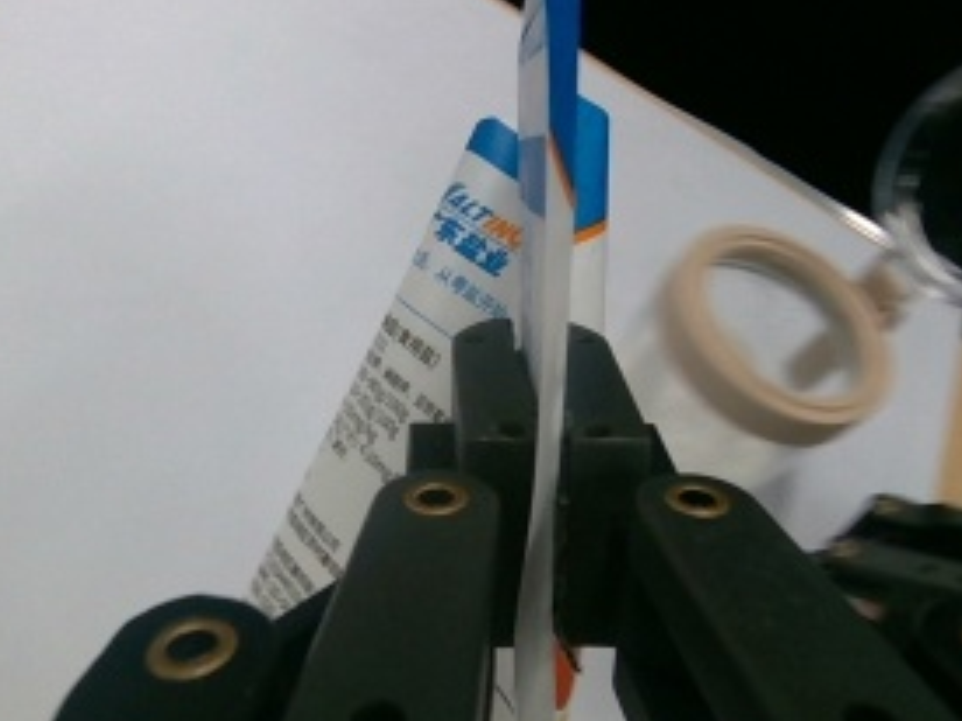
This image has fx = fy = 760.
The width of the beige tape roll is 7.4 centimetres.
